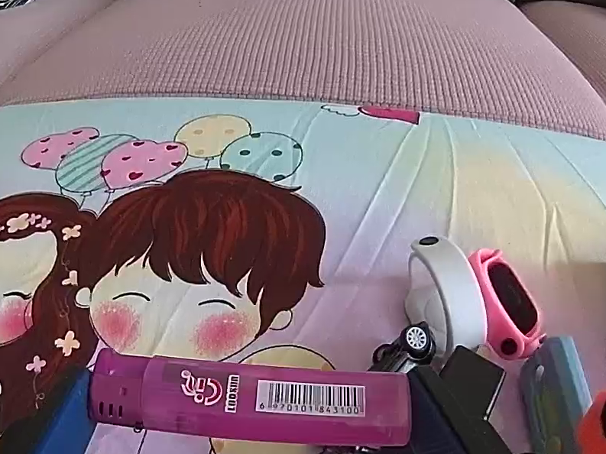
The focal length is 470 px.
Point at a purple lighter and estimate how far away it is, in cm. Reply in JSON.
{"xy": [247, 402], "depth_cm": 10.4}
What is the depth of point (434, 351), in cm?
18.9
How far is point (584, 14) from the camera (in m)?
0.602
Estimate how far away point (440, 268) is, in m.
0.196
